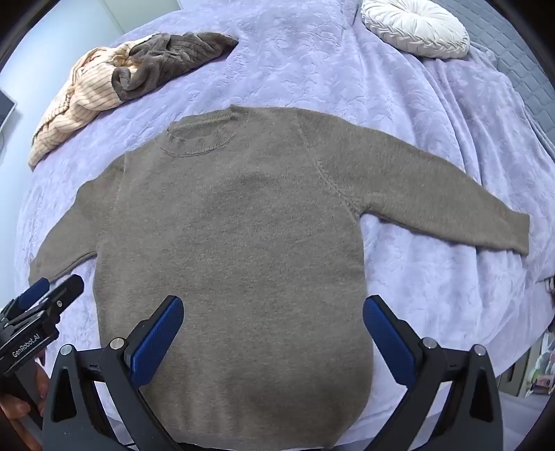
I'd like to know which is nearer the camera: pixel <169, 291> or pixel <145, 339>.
pixel <145, 339>
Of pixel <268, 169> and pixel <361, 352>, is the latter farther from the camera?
no
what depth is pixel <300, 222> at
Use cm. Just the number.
27.1
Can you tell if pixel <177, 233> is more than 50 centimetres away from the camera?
no
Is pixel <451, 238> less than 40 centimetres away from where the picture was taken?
yes
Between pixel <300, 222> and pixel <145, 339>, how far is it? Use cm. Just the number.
22.8
